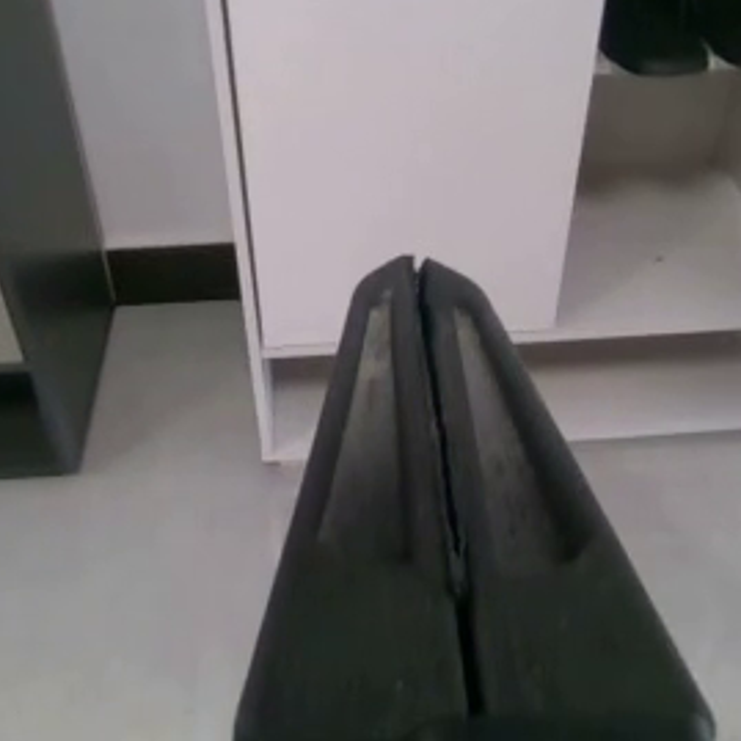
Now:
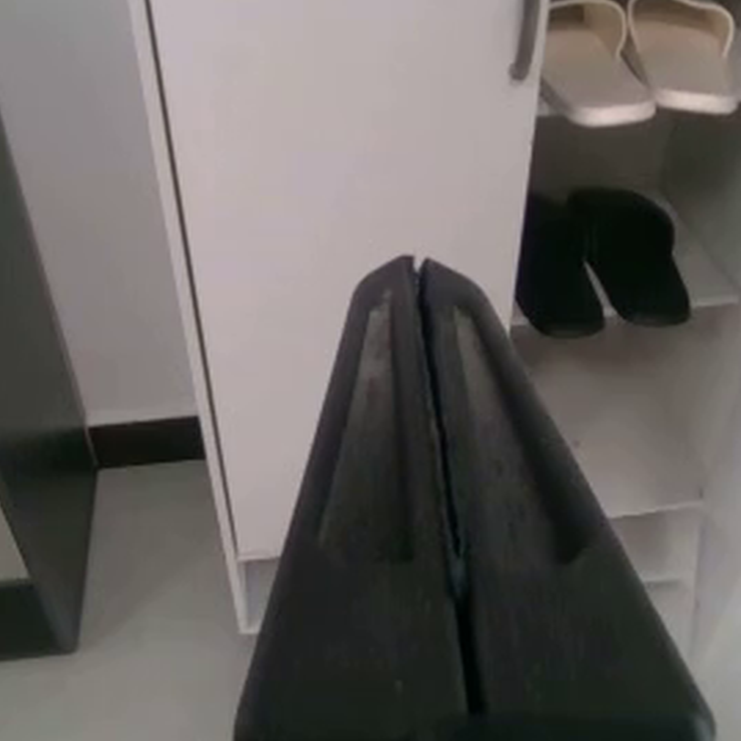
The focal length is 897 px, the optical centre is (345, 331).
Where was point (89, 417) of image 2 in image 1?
[108, 240]
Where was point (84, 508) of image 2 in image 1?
[97, 339]
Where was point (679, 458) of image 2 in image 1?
out of view
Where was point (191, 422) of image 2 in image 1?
[225, 250]
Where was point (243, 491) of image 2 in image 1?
[272, 261]
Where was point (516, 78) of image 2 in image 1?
out of view
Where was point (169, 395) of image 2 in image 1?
[201, 223]
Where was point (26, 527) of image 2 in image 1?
[22, 299]
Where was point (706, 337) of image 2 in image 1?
out of view
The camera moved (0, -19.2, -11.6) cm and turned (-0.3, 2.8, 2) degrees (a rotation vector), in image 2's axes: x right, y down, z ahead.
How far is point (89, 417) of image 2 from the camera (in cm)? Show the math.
Same point in image 1: (108, 240)
Lens distortion: small
Corrected for the turn = (108, 240) rotated by (0.3, -2.8, -2) degrees = (57, 243)
Parallax in y = 243 - 417 = -174 px
Pixels from centre = 243 - 331 = -88 px
Depth = (focal length * move down - pixels from centre * move ahead) / parallax = (897 * (-19.2) - (-88) * (-11.6)) / (-174) = (-17222.4 - 1020.8) / (-174) = -18243.2 / (-174) = 104.8 cm
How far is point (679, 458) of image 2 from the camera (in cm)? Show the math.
Same point in image 1: out of view, so can't triangulate
Depth by eye ≈ 90.2 cm
